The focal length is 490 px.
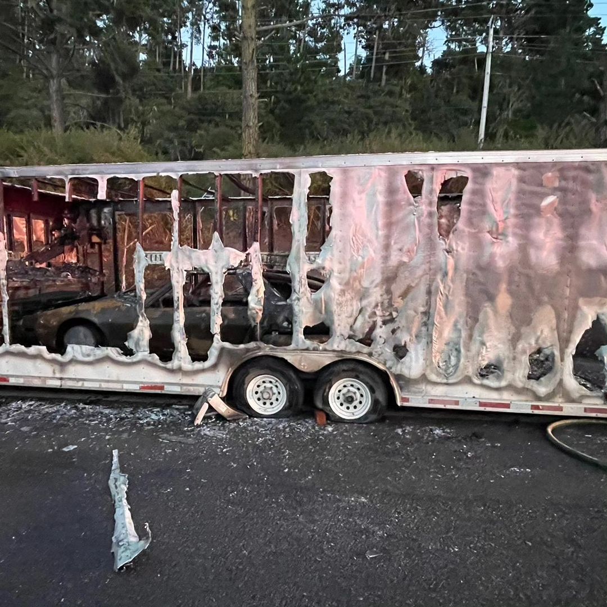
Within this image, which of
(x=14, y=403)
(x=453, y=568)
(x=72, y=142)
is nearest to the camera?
(x=453, y=568)

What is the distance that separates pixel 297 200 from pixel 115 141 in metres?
12.6

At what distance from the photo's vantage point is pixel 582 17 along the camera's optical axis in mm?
26969

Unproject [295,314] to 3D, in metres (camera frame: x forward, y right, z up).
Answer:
(5.12, -0.08, -0.12)

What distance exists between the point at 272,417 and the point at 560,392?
286 cm

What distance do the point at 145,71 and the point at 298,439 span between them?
2676cm

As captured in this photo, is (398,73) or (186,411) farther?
(398,73)

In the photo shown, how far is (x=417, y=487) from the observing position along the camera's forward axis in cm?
388

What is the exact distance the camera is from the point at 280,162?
16.5 ft

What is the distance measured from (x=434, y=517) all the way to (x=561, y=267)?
2.56 m

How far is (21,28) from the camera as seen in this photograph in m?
17.4

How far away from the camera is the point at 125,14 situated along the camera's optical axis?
57.9ft

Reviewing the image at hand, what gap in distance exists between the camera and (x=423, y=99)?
2795 cm

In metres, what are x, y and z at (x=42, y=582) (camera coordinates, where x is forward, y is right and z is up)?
(2.80, -1.50, -1.61)

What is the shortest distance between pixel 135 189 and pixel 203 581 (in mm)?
7688

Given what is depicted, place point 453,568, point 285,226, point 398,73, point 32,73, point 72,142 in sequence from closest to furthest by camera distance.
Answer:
point 453,568 < point 285,226 < point 72,142 < point 32,73 < point 398,73

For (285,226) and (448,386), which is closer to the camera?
(448,386)

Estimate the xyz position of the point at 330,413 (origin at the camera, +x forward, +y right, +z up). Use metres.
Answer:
(5.15, 0.29, -1.17)

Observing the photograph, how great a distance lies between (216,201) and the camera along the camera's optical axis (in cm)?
571

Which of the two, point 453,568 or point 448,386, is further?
point 448,386

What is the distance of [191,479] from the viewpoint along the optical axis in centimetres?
400

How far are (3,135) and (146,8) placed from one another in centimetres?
808

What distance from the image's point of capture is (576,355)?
264 inches
